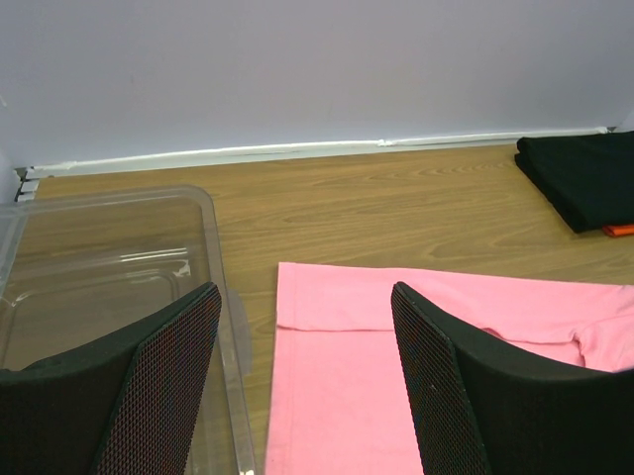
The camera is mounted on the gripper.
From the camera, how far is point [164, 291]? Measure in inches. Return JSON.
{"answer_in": 18.9}

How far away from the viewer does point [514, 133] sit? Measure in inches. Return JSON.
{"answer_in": 31.6}

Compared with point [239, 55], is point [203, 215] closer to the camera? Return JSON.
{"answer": true}

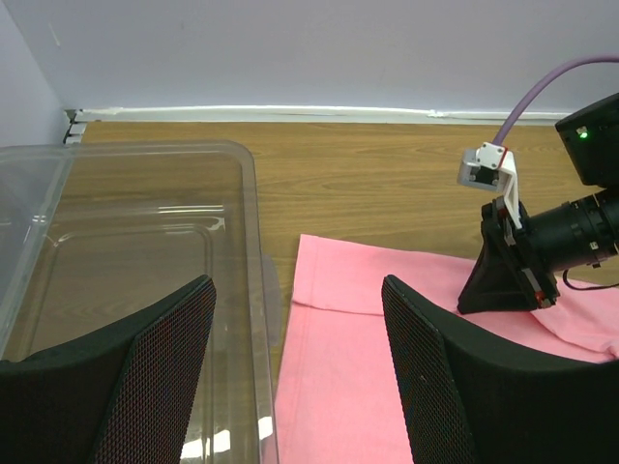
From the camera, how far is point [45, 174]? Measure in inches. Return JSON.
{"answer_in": 17.6}

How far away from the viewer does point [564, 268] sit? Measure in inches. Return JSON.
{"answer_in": 13.4}

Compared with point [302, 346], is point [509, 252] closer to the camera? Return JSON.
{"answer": true}

